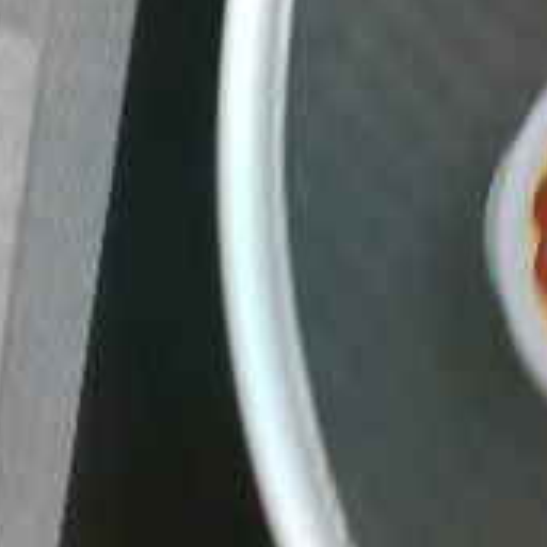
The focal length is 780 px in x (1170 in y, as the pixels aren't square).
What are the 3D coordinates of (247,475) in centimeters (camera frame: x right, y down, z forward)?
(-1.3, 6.6, 39.0)

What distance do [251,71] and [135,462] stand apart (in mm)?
224

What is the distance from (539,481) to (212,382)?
206 millimetres

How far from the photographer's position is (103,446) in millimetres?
393

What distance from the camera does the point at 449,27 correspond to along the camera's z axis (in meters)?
0.21

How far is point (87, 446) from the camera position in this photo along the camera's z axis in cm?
39.3

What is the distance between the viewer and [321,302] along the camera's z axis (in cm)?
21.0

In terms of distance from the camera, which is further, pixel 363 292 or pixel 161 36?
pixel 161 36

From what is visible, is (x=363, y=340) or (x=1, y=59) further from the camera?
(x=1, y=59)

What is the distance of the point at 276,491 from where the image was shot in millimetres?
202

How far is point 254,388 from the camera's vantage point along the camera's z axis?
0.20m

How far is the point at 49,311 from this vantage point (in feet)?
1.29

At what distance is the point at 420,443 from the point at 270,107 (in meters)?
0.07

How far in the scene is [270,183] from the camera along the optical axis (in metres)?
0.20

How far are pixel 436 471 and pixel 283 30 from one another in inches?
3.47

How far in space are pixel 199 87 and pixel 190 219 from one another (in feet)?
0.14

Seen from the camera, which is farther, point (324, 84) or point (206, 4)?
point (206, 4)

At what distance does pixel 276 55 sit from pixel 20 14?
0.748ft

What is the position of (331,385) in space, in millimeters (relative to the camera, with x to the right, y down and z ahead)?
(15, 20, 210)

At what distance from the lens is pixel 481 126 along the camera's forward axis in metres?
0.21

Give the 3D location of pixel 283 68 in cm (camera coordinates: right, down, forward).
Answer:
(0.3, -3.6, 20.5)
